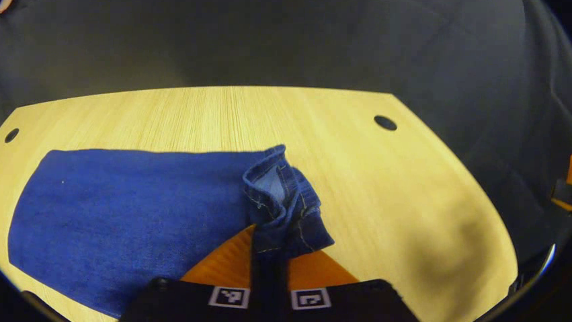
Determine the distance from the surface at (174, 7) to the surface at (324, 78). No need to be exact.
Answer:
Around 39 centimeters.
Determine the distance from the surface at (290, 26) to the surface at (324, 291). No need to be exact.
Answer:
Around 45 centimeters.
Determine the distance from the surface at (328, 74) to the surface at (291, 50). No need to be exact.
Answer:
Around 12 centimeters.
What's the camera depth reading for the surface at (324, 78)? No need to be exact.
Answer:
Around 49 centimeters.
